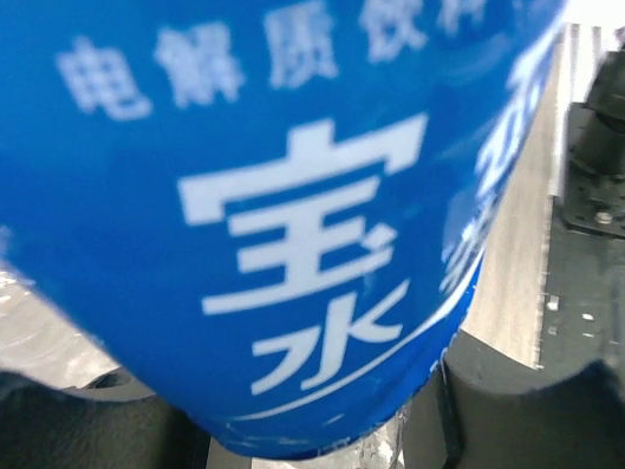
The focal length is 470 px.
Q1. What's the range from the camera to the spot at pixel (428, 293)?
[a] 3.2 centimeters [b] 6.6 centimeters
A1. b

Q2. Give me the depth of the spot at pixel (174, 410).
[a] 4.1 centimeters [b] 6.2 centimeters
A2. b

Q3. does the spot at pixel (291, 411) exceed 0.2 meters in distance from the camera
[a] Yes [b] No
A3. b

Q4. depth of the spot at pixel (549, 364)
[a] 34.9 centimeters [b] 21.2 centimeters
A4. a

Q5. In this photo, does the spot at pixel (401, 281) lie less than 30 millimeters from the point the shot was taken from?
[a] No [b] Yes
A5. a

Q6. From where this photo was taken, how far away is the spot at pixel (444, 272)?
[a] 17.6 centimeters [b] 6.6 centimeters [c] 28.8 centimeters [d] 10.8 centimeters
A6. b

